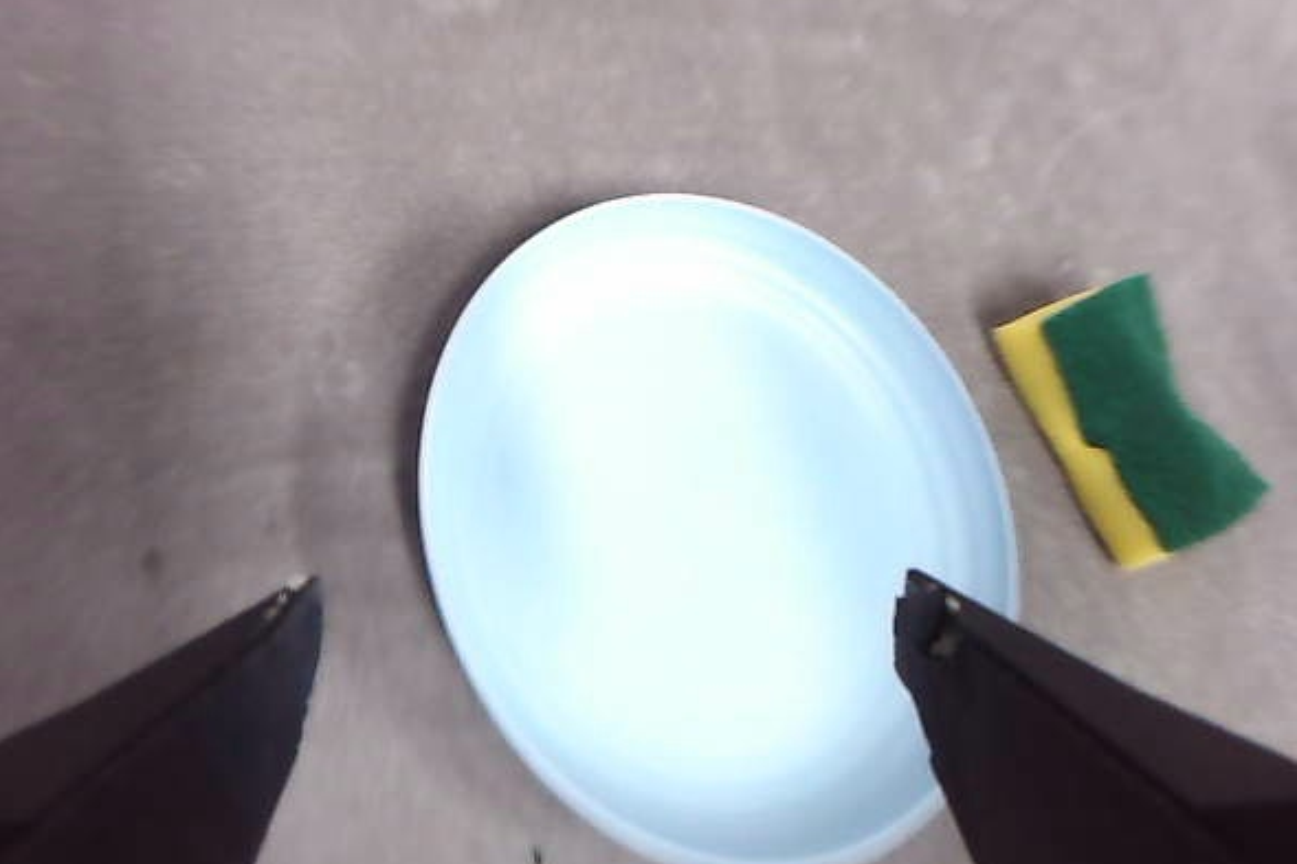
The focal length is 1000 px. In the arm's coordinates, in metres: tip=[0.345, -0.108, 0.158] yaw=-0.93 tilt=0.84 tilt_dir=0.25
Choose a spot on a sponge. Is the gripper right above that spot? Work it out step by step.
Sponge: pixel (1157, 480)
Where the gripper would land: (389, 720)
Offset right in the picture: about 0.274 m
Offset up in the picture: about 0.093 m
Picture right, in the arm's axes = (cos(yaw), sin(yaw)) = (cos(-0.93), sin(-0.93)) = (0.598, -0.802)
Picture up, in the arm's axes = (-sin(yaw), cos(yaw)) = (0.802, 0.598)
Move = offset right * picture right + offset up * picture up = 0.274 * (0.598, -0.802) + 0.093 * (0.802, 0.598) = (0.238, -0.164) m
New position = tip + move = (0.345, -0.108) + (0.238, -0.164) = (0.583, -0.272) m
Length of the move = sqrt(0.238^2 + (-0.164)^2) = 0.289 m
Lined up (within 0.02 m)? 0.289 >= 0.02, so no
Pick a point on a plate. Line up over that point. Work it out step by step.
Plate: pixel (697, 438)
Where the gripper would land: (389, 720)
Offset right in the picture: about 0.090 m
Offset up in the picture: about 0.089 m
Picture right, in the arm's axes = (cos(yaw), sin(yaw)) = (cos(-0.93), sin(-0.93)) = (0.598, -0.802)
Picture up, in the arm's axes = (-sin(yaw), cos(yaw)) = (0.802, 0.598)
Move = offset right * picture right + offset up * picture up = 0.090 * (0.598, -0.802) + 0.089 * (0.802, 0.598) = (0.125, -0.019) m
New position = tip + move = (0.345, -0.108) + (0.125, -0.019) = (0.470, -0.127) m
Length of the move = sqrt(0.125^2 + (-0.019)^2) = 0.126 m
Lined up before the move (within 0.02 m)? 0.126 >= 0.02, so no
